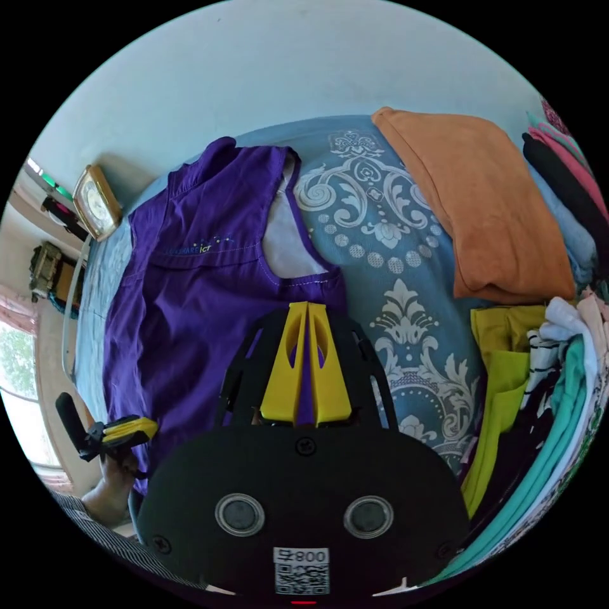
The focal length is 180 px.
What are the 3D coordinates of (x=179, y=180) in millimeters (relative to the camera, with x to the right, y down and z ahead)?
(-291, -292, 280)

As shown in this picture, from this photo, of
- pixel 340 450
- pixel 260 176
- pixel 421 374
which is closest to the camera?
pixel 340 450

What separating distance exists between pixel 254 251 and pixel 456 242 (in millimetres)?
262

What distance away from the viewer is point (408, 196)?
8.84 inches

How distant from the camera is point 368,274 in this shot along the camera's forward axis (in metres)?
0.210

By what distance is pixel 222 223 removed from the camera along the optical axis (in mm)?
272

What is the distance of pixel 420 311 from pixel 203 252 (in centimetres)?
33.4

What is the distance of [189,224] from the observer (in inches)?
10.82

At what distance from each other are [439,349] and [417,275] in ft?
0.310

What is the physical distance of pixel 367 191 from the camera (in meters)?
0.240

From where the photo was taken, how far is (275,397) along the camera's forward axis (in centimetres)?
6.4

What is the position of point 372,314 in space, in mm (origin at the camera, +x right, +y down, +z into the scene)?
(75, 7, 197)

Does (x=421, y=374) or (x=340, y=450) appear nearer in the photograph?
(x=340, y=450)

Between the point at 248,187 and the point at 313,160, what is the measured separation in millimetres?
137

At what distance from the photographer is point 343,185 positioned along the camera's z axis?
9.83 inches

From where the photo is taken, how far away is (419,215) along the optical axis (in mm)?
214

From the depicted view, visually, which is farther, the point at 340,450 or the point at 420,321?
the point at 420,321

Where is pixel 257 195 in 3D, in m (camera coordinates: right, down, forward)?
(-0.089, -0.202, 0.273)

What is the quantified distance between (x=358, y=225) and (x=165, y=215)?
15.70 inches

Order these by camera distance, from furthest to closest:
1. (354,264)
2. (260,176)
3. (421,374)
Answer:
(260,176)
(354,264)
(421,374)

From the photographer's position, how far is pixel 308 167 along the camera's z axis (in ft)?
0.904

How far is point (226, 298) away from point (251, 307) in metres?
0.044
